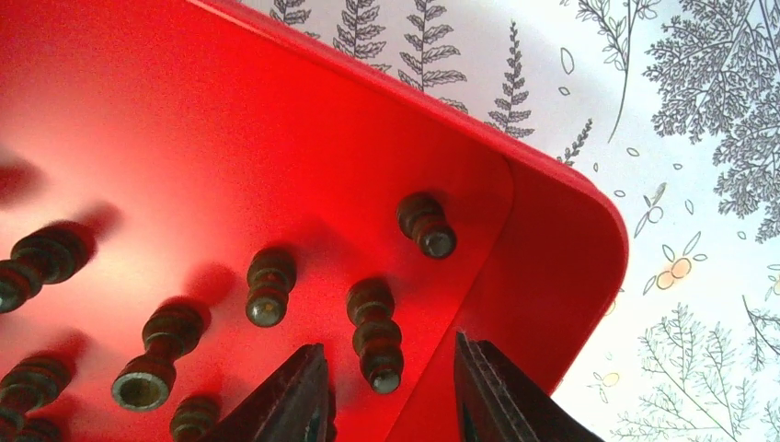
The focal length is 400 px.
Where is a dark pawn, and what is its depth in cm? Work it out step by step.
Position in the image: (52, 252)
Endpoints: (25, 237), (52, 284)
Size in the image = √((52 - 25)² + (284 - 237)²) = 54 px
Physical size ≈ 1.5 cm
Depth = focal length × physical size / size in the image = 400 × 1.5 / 54 = 11.1 cm
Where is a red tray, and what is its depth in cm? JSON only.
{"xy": [190, 120], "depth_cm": 11.0}
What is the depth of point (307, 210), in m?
0.12
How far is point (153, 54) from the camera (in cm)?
10.3
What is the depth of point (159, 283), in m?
0.12
